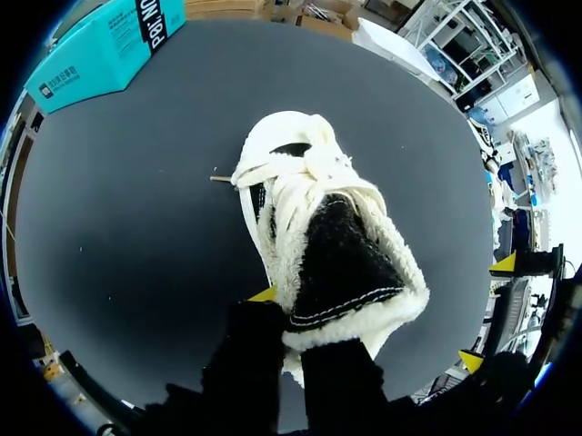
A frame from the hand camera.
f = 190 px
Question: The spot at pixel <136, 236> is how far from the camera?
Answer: 13.8 centimetres

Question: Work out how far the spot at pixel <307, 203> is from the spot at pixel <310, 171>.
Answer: 1.8 centimetres

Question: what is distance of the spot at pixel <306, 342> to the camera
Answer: 6.1 centimetres

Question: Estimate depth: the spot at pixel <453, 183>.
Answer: 25.7 centimetres

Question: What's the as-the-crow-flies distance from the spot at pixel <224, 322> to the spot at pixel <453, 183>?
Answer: 40.2 centimetres

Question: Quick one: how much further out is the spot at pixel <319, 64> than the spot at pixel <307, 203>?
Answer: 13.9 centimetres

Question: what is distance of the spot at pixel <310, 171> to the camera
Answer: 9.7 centimetres

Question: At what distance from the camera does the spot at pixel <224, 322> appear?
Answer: 14.5 centimetres

